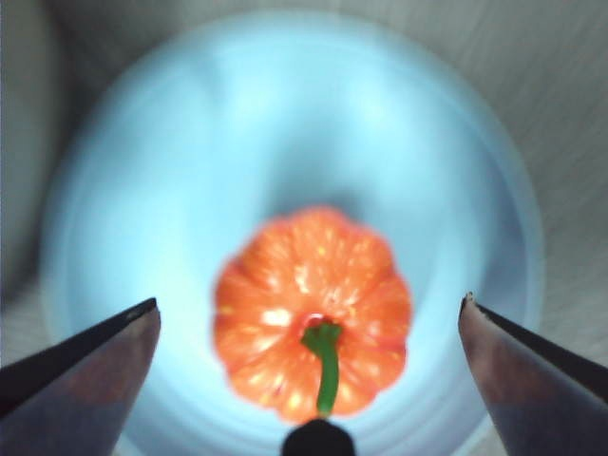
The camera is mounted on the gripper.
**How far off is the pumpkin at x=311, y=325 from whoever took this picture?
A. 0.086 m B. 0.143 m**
B

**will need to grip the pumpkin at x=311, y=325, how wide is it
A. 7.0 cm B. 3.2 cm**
A

